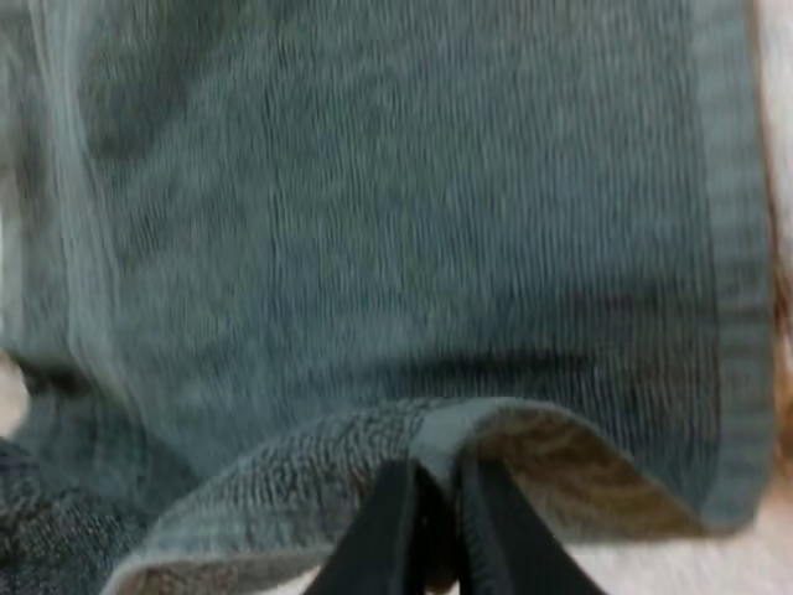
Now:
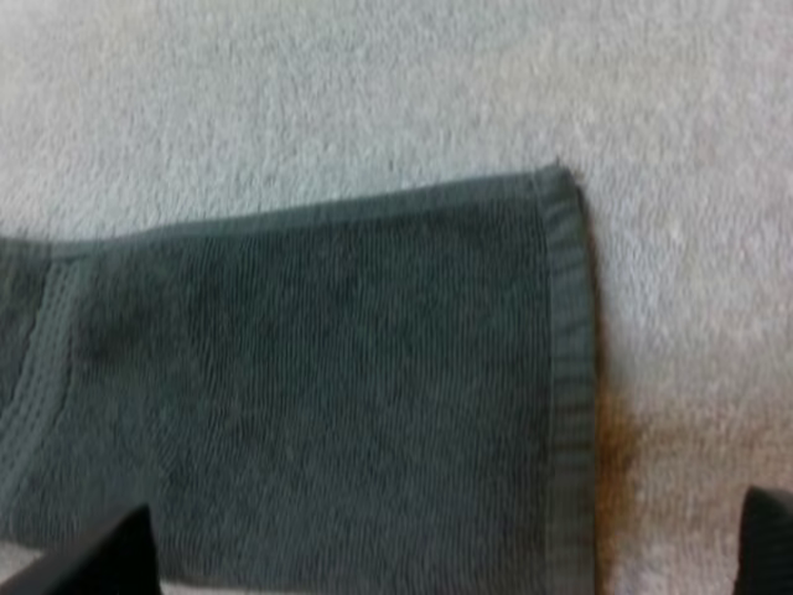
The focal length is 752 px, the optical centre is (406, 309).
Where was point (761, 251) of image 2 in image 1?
out of view
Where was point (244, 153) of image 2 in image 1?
out of view
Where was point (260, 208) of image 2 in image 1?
out of view
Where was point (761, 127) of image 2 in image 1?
out of view
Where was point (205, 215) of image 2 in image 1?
out of view
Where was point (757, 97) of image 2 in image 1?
out of view
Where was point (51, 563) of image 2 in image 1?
on the gripper
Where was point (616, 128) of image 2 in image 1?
out of view
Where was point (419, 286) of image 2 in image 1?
out of view
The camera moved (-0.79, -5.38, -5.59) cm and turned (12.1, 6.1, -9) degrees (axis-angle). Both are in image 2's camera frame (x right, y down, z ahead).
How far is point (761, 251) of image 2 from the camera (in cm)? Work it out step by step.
Same point in image 1: out of view, so can't triangulate
Depth ~ 22.9 cm
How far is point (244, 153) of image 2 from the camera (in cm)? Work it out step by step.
Same point in image 1: out of view, so can't triangulate
Depth ~ 32.0 cm
